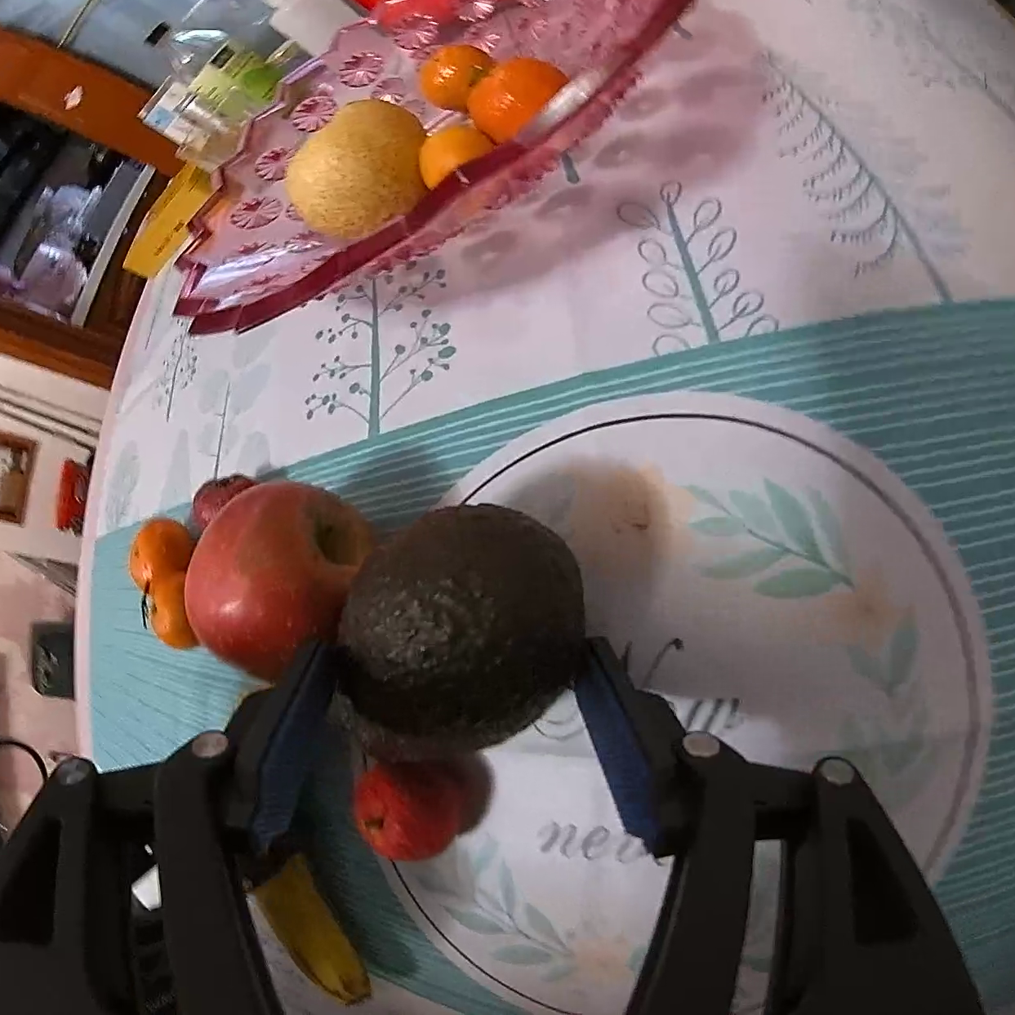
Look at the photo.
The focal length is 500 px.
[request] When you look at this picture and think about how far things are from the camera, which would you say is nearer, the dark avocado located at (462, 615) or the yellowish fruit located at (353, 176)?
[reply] It's the dark avocado.
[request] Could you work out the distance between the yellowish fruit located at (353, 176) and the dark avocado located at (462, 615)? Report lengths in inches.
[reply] Around 6.7 inches, point to point.
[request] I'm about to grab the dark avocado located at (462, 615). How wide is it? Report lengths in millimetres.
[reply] I'd say 54 millimetres.
